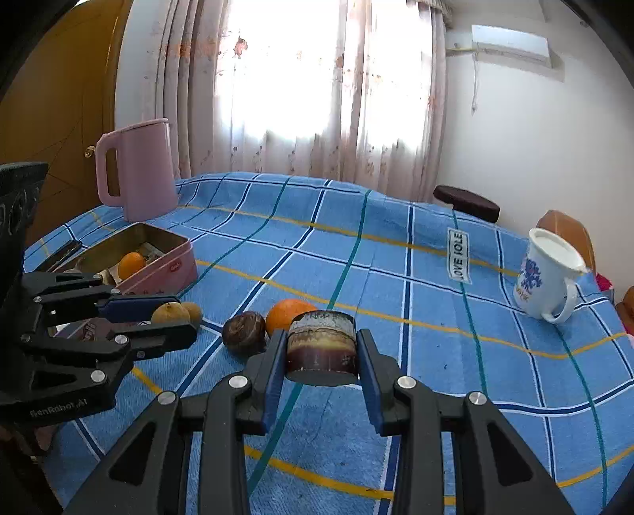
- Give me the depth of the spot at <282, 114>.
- 3.5 feet
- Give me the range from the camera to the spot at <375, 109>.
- 4.5 feet
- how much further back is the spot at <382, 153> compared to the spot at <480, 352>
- 4.7 feet
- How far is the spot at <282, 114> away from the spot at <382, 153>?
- 2.8 feet
